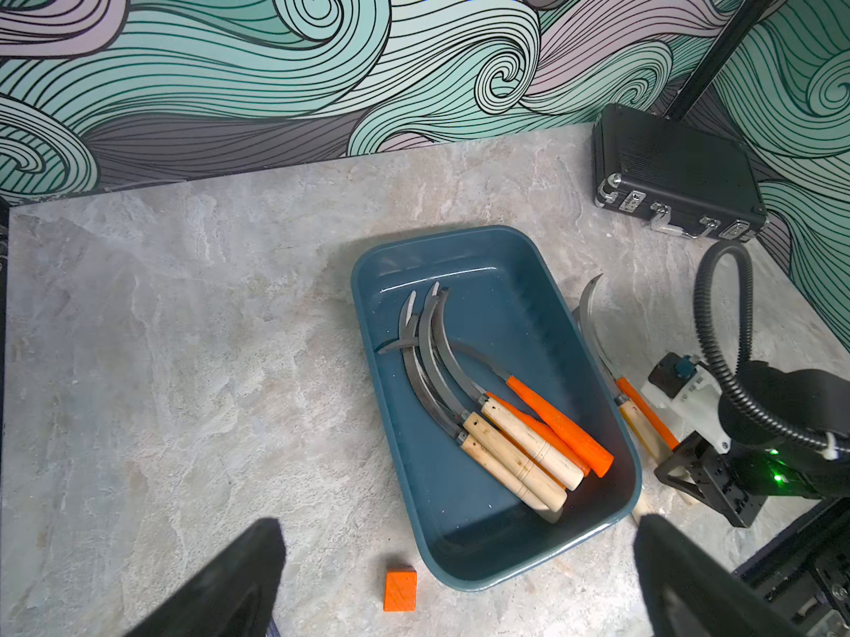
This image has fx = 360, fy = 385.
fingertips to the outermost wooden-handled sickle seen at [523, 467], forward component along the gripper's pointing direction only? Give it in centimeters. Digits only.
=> 22.5
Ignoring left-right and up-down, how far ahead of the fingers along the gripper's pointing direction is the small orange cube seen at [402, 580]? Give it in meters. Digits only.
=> 0.133
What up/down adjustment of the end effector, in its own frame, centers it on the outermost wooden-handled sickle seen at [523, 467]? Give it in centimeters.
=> 22.8 down
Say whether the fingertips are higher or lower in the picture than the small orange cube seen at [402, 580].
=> higher
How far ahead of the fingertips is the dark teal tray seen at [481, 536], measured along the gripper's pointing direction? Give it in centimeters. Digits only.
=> 18.4
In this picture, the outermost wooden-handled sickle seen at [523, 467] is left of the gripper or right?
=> right
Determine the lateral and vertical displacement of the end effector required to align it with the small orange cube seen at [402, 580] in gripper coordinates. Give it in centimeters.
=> 5.3 left and 26.3 down
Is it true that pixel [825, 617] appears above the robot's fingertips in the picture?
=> no
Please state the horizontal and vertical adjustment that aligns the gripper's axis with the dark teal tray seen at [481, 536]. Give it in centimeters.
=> 2.3 right and 27.8 down
